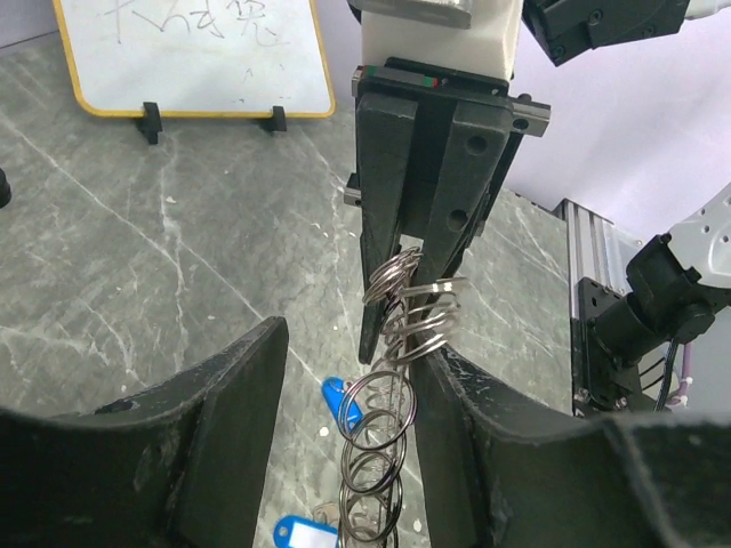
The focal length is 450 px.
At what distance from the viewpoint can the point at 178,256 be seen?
397mm

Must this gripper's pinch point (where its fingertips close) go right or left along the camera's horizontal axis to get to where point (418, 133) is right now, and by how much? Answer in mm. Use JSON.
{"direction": "right", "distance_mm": 21}

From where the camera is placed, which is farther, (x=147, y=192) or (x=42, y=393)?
(x=147, y=192)

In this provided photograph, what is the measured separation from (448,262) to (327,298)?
9.61 inches

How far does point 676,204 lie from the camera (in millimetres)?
689

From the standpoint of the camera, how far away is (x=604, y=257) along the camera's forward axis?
660 mm

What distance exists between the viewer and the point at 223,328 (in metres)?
0.368

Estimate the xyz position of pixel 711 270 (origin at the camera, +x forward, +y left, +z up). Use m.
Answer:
(0.392, -0.307, 0.006)

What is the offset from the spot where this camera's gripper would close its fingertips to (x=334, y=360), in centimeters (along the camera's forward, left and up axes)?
(23.7, 2.7, -5.3)

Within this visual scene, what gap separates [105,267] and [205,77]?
0.259 m

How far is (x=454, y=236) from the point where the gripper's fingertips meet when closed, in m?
0.063

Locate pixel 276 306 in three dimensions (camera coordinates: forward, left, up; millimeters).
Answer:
(400, 78, -26)

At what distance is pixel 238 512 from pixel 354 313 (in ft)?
1.092

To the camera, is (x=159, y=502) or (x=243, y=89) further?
(x=243, y=89)

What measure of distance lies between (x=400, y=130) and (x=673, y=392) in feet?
1.723

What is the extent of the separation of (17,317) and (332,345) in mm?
235

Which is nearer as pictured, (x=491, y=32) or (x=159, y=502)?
(x=159, y=502)

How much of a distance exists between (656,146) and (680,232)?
29.6cm

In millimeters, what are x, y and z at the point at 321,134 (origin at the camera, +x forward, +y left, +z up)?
(603, 58, 193)

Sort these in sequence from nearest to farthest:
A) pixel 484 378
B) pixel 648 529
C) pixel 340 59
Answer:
pixel 648 529 < pixel 484 378 < pixel 340 59

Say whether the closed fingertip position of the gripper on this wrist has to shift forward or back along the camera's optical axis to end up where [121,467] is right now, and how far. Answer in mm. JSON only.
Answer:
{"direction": "back", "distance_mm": 98}

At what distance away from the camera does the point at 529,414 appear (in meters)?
0.074

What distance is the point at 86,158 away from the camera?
0.430 meters

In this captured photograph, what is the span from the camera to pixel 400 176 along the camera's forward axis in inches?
7.14

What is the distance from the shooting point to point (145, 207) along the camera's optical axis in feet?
1.371

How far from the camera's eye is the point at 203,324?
0.363m

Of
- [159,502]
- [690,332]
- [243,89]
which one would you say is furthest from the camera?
[243,89]
